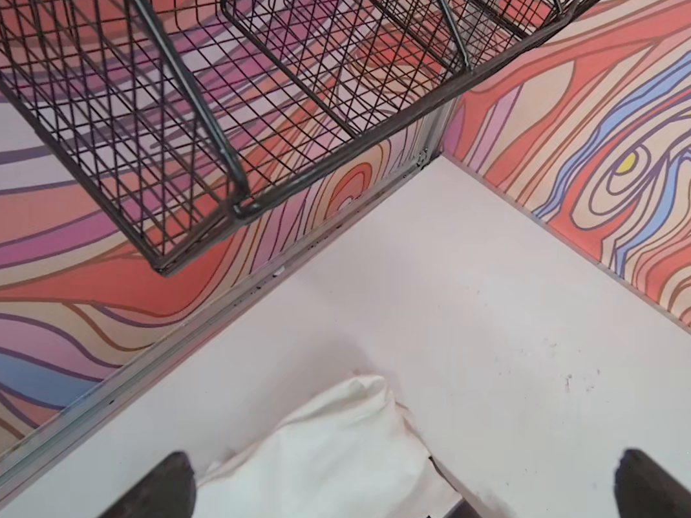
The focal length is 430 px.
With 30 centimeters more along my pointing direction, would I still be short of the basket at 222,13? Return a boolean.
False
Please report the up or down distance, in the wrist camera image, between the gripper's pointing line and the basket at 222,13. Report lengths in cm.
8.0 centimeters up
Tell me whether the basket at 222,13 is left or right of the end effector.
Left
